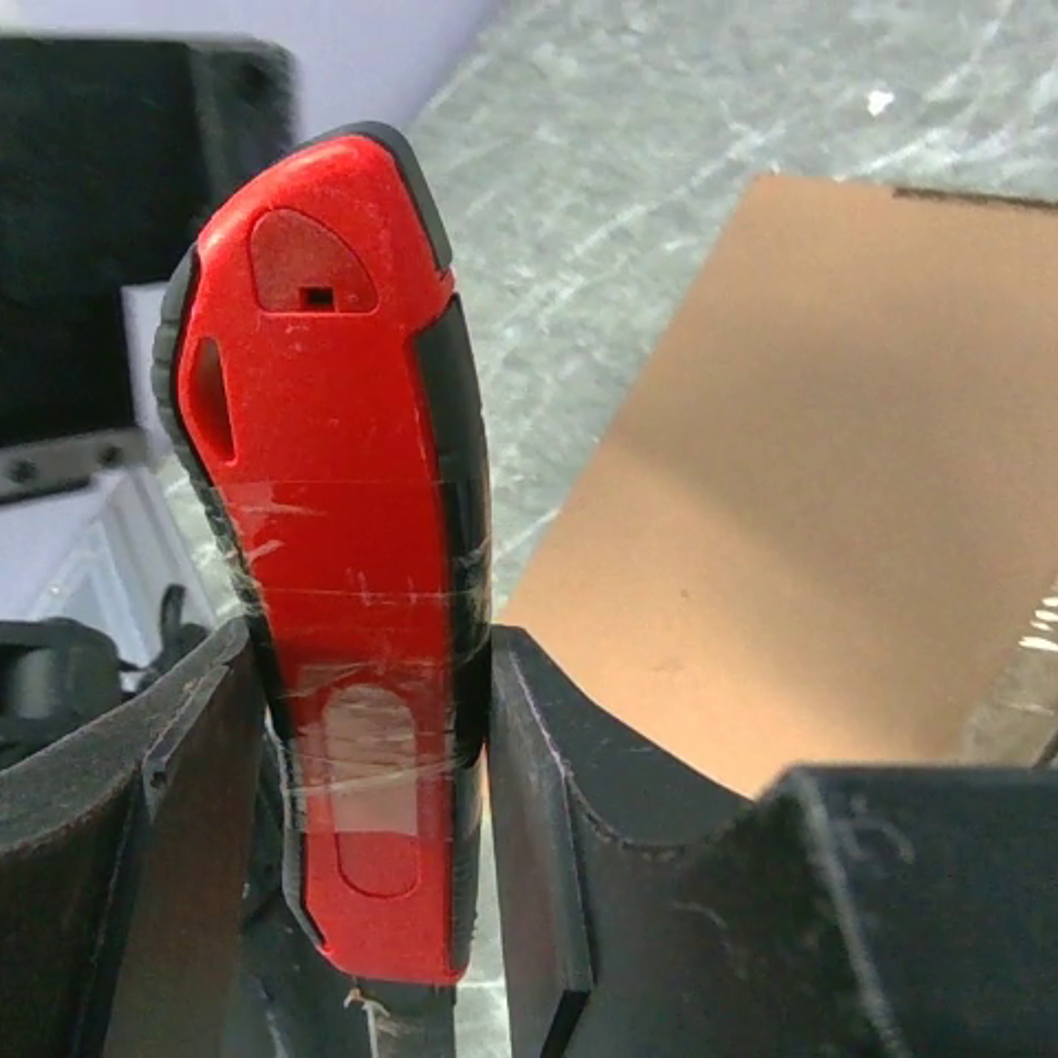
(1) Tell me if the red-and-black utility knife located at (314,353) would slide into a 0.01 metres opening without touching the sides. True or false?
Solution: False.
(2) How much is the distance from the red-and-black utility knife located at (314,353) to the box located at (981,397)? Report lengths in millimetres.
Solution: 243 millimetres.
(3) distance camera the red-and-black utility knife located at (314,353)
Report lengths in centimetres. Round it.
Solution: 11 centimetres.
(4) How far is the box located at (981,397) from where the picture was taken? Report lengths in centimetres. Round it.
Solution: 28 centimetres.
